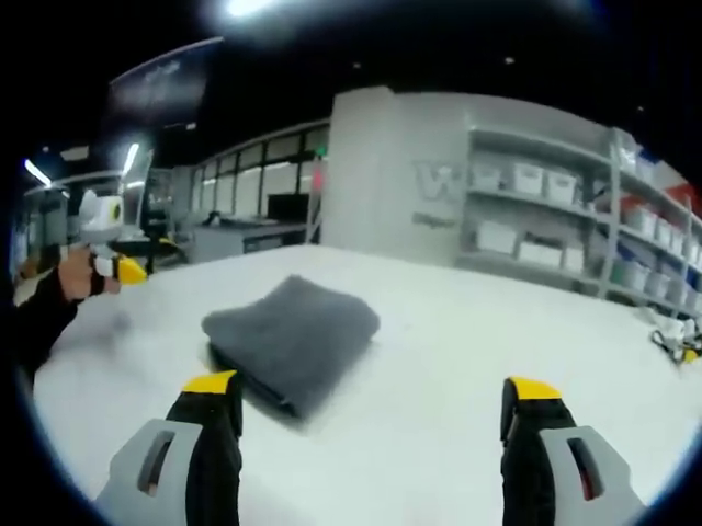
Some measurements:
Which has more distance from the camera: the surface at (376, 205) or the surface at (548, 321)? surface at (376, 205)
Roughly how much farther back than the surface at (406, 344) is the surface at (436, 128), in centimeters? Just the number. 186
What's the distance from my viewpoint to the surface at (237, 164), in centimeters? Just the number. 403
